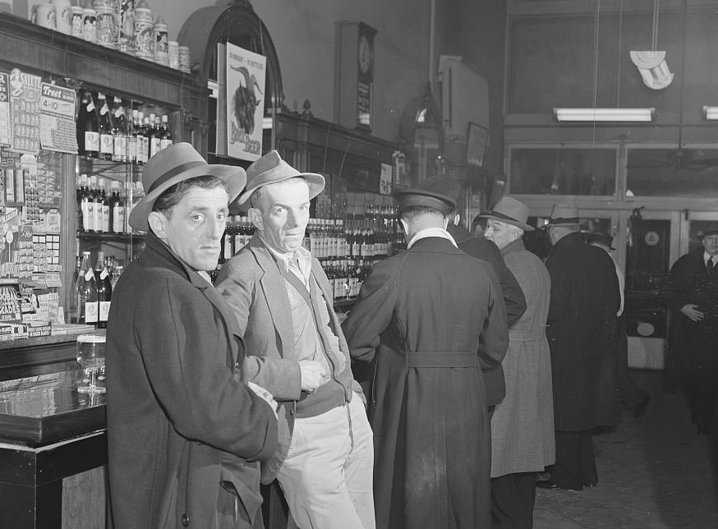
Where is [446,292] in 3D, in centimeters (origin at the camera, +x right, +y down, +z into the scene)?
(33, 10, 330)

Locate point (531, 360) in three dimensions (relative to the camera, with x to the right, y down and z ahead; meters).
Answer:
(0.87, 0.48, 4.44)

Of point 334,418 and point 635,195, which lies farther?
point 635,195

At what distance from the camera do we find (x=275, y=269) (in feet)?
8.31

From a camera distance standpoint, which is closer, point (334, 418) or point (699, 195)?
point (334, 418)

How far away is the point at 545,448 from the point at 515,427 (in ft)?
0.72

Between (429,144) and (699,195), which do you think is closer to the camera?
(699,195)

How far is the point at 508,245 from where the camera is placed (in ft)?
15.4

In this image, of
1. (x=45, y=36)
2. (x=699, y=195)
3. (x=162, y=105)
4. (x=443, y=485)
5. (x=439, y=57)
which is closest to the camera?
(x=443, y=485)

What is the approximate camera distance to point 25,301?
4.17 meters

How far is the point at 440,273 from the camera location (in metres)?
3.31

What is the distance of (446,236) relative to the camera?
340cm

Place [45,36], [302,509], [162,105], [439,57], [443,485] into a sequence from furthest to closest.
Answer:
[439,57], [162,105], [45,36], [443,485], [302,509]

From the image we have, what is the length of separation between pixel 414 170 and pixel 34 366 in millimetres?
4623

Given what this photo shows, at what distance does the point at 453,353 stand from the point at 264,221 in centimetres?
109

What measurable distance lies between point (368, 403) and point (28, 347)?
1.57m

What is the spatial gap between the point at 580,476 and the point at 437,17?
14.9ft

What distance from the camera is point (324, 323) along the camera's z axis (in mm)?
2651

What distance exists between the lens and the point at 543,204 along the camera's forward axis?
6.41m

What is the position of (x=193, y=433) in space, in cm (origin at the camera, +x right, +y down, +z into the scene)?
(-35, 36, 188)

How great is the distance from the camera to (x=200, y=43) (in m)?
5.22

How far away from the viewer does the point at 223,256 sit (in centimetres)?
551

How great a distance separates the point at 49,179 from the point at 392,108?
4.13 m
